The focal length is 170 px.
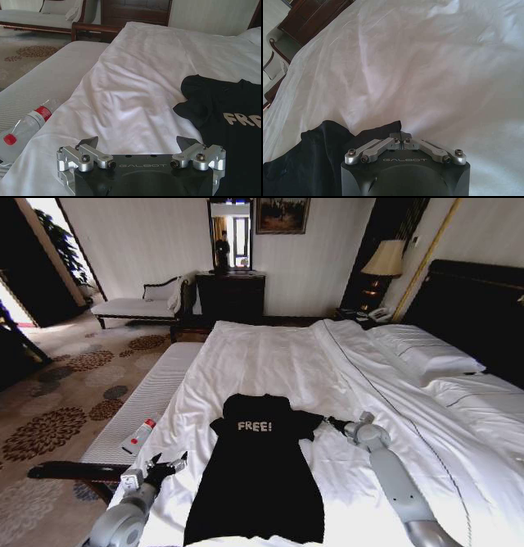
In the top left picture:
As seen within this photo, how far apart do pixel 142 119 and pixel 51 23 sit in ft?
9.834

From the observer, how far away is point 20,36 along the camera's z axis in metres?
3.123

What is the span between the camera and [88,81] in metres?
0.584

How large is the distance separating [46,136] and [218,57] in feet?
2.872

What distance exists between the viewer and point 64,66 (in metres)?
1.075

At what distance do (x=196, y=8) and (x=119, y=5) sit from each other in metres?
1.447

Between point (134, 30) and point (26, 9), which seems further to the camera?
point (26, 9)

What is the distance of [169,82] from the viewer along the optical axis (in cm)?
58.7

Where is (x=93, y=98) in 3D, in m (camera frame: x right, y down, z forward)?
(-0.099, 0.002, 0.462)

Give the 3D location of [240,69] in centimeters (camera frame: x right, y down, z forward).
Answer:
(49.0, -12.7, 76.8)

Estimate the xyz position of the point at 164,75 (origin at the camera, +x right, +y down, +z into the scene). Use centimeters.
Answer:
(12.5, -8.2, 63.2)

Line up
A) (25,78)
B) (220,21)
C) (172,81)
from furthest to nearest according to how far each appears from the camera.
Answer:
(220,21) > (25,78) > (172,81)

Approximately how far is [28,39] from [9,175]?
337.3 centimetres

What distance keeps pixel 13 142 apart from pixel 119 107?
1.093ft

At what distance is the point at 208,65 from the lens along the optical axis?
769 mm

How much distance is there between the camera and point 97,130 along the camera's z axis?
14.63 inches

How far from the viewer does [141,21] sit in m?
2.915

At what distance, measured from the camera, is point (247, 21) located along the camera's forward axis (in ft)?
10.552

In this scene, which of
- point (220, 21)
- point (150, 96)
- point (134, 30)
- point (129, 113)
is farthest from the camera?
point (220, 21)

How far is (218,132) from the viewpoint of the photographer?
0.360 metres

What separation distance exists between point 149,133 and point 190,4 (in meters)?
3.474

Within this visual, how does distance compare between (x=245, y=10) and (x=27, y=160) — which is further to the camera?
(x=245, y=10)

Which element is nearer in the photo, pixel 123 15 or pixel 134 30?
pixel 134 30
